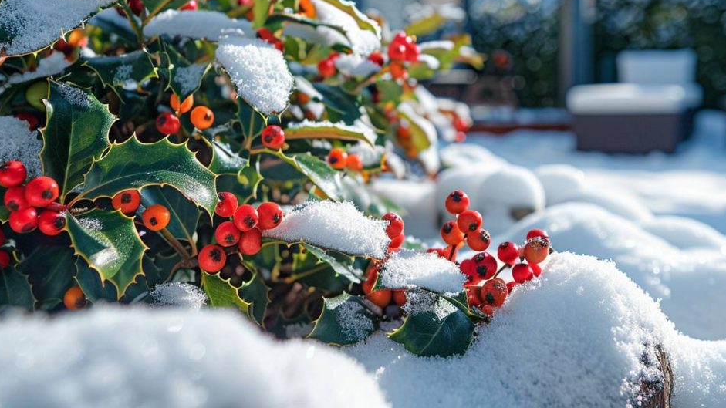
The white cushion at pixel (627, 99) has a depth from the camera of 172.7 inches.
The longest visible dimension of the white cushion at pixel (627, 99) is 27.6 inches.
